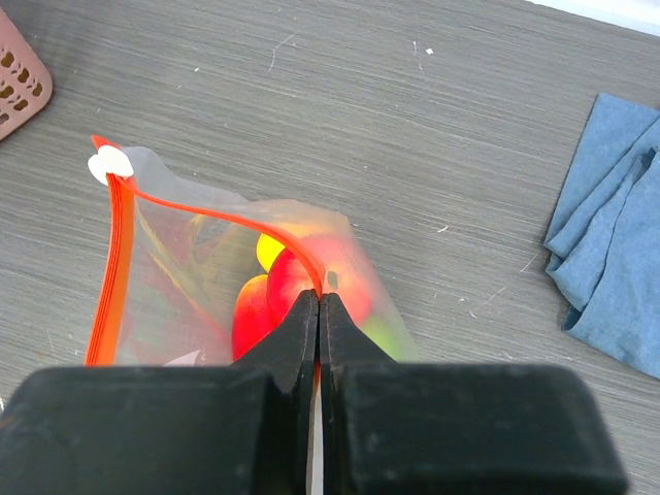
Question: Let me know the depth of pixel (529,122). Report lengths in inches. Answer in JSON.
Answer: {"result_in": 17.4}

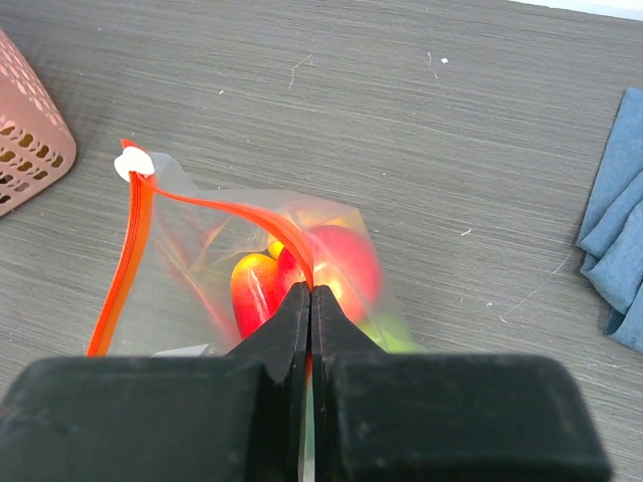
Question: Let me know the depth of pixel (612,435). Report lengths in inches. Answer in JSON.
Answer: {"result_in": 12.9}

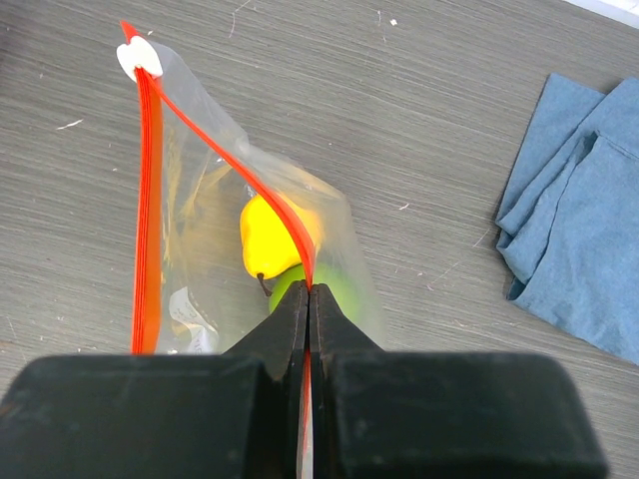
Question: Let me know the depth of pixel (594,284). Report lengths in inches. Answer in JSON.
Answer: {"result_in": 15.9}

